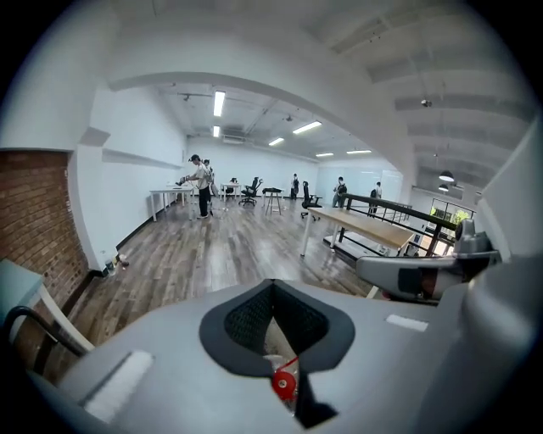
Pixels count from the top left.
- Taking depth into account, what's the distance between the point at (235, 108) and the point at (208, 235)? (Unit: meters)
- I get 4.01 meters.
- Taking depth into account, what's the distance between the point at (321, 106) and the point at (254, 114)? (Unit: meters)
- I get 3.49 meters.
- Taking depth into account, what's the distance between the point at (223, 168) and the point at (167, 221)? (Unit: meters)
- I get 4.07 meters.
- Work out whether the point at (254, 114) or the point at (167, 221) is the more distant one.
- Probably the point at (254, 114).
